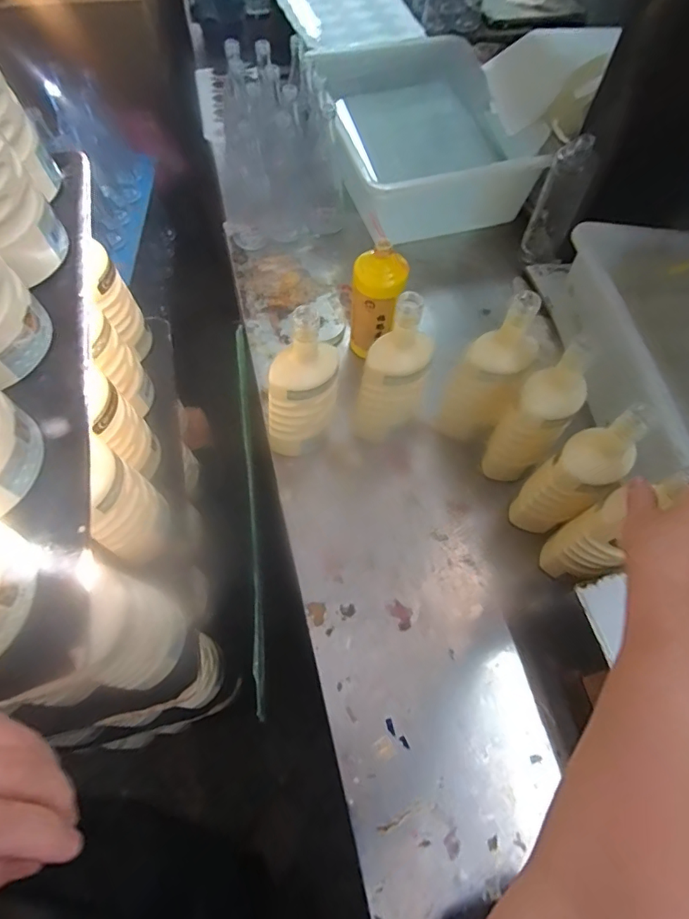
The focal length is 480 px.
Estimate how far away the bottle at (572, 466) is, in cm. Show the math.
Opposite edges: (512, 524), (648, 410)
Physical size ≈ 21.8 cm
Size in the image = √((648 - 512)² + (524 - 410)²) = 177 px
Depth = focal length · physical size / size in the image = 480 · 21.8 / 177 = 59.1 cm
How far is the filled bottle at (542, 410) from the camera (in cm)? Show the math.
Opposite edges: (588, 346), (492, 480)
Physical size ≈ 21.3 cm
Size in the image = √((588 - 492)² + (480 - 346)²) = 165 px
Depth = focal length · physical size / size in the image = 480 · 21.3 / 165 = 62.0 cm
